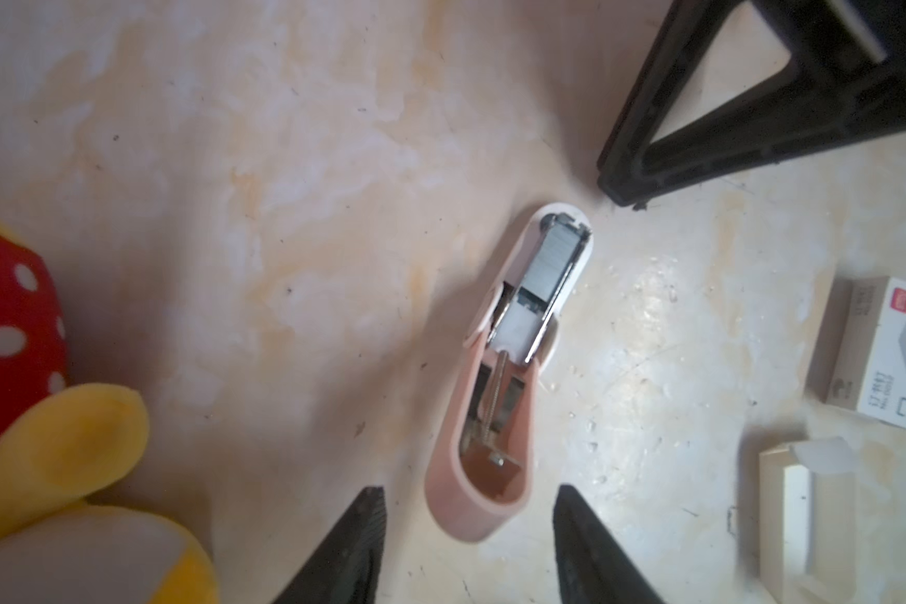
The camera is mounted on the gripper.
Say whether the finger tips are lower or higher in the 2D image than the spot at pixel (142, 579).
higher
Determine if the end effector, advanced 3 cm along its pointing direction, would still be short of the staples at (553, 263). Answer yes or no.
yes
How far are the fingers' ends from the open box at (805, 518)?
16.8 cm
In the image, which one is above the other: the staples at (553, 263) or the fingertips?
the staples at (553, 263)
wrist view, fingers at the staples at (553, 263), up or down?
up
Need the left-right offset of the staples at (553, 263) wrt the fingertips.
3.4 cm right
